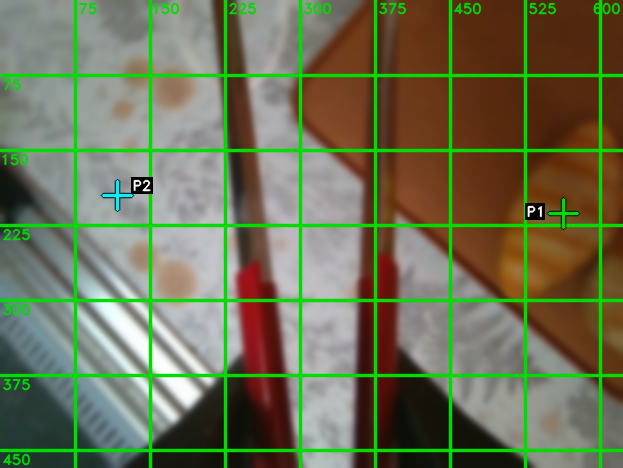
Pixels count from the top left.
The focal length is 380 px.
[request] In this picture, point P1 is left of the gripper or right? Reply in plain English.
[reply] That's right.
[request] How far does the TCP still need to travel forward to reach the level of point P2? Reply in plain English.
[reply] That'd be 26.5 cm.
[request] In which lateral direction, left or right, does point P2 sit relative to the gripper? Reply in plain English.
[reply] Looks like left.
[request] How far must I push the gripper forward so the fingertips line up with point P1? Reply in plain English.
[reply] 16.3 cm or so.
